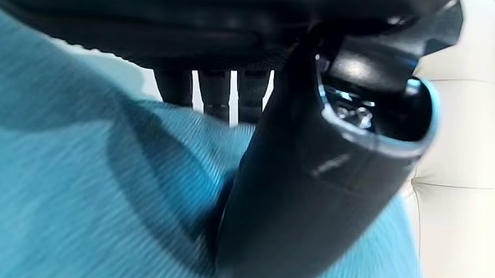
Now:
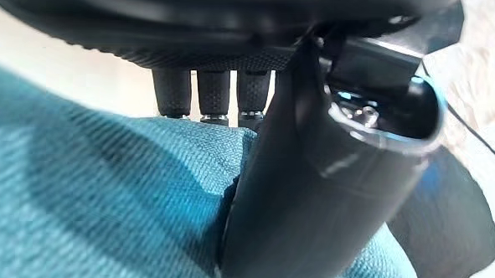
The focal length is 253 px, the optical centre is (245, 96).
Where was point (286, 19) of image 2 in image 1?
on the gripper
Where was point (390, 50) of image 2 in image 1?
moved
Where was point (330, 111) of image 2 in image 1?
moved
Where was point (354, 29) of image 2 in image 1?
on the gripper
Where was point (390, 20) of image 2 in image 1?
on the gripper
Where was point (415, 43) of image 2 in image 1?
moved
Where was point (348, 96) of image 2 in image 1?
moved
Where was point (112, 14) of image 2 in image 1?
on the gripper
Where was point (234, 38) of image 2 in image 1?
on the gripper
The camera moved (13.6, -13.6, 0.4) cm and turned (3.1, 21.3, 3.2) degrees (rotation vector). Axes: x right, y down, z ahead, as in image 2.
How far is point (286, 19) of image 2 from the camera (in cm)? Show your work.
Same point in image 1: it moves with the camera, so can't triangulate
Estimated depth ~ 6.1 cm
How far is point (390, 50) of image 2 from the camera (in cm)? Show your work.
Same point in image 1: it moved, so can't triangulate
Estimated depth ~ 6.3 cm
